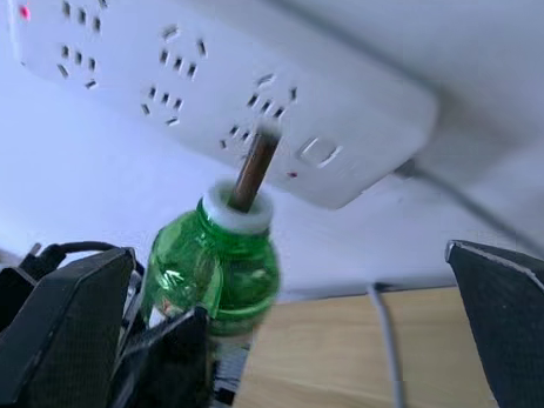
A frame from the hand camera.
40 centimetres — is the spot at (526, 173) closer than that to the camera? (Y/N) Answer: Y
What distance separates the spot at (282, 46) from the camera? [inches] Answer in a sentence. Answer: The depth of the spot at (282, 46) is 7.0 inches.
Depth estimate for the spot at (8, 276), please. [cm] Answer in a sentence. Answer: The distance from the camera to the spot at (8, 276) is 20.4 centimetres.
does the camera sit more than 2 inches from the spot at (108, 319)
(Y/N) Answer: Y
